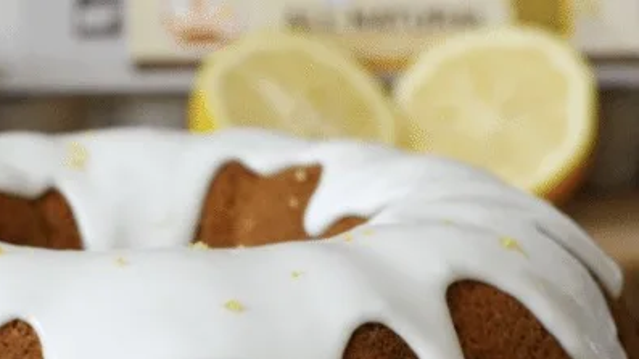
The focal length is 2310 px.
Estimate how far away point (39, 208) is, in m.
0.66
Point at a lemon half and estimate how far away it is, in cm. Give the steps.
Pixel: (292, 90)
Endpoints: (197, 78), (391, 103)
Span in pixels = √((391 - 197)² + (103 - 78)²) = 196 px
Physical span ≈ 6.7 cm
Depth = focal length × physical span / span in pixels = 2310 × 6.7 / 196 = 79.0 cm
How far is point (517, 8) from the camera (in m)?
0.84
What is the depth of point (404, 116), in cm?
81.0
